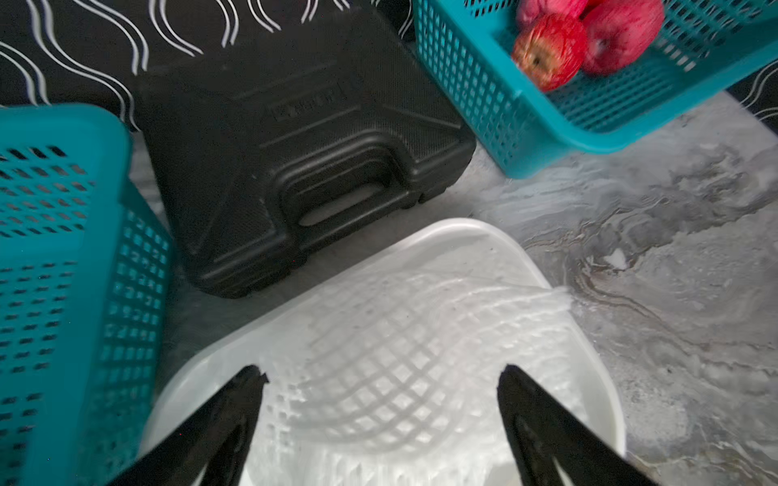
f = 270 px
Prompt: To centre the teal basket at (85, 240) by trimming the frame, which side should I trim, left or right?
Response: Right

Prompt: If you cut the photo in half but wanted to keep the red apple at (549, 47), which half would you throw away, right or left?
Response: Left

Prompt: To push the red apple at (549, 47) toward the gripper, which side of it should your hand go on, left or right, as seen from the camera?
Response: Right

